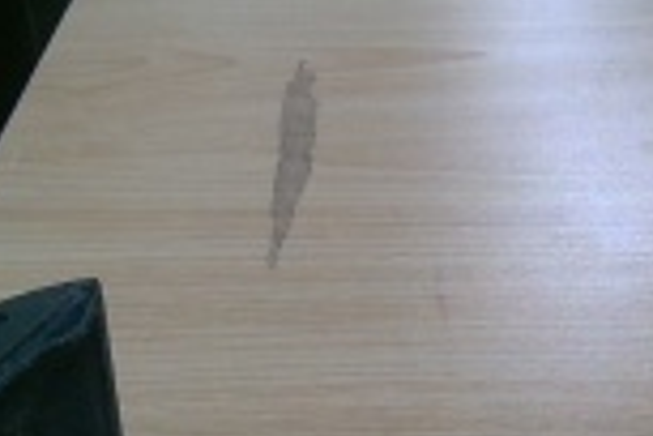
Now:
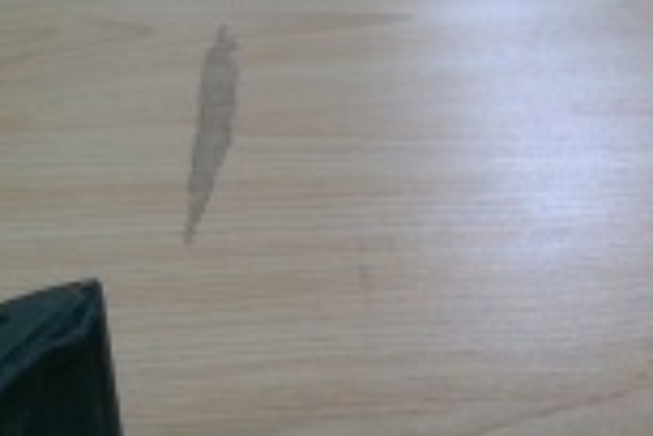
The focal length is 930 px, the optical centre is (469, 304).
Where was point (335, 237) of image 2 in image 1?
[412, 265]
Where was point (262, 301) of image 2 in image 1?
[343, 325]
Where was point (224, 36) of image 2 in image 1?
[303, 69]
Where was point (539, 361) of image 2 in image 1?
[614, 392]
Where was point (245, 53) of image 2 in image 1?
[324, 86]
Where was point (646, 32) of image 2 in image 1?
out of view
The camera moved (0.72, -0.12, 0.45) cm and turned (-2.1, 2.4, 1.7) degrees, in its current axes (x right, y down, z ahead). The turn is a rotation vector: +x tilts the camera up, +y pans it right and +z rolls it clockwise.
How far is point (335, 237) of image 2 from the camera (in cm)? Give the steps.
Match in image 1: (412, 265)
Lens distortion: small
Without the rotation = (412, 265) rotated by (2.1, -2.4, -1.7) degrees = (371, 233)
Disparity in x = 371 − 335 = 36 px
Pixels from centre = 371 − 469 = -98 px
Depth = (focal length × move right − pixels from centre × move ahead) / disparity = (930 × 0.72 − (-98) × 0.45) / 36 = (669.6 − (-44.1)) / 36 = 713.7 / 36 = 19.8 cm
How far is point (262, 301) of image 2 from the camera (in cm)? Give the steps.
Match in image 1: (343, 325)
Lens distortion: small
Without the rotation = (343, 325) rotated by (2.1, -2.4, -1.7) degrees = (303, 295)
Disparity in x = 303 − 262 = 41 px
Pixels from centre = 303 − 469 = -166 px
Depth = (focal length × move right − pixels from centre × move ahead) / disparity = (930 × 0.72 − (-166) × 0.45) / 41 = (669.6 − (-74.7)) / 41 = 744.3 / 41 = 18.2 cm
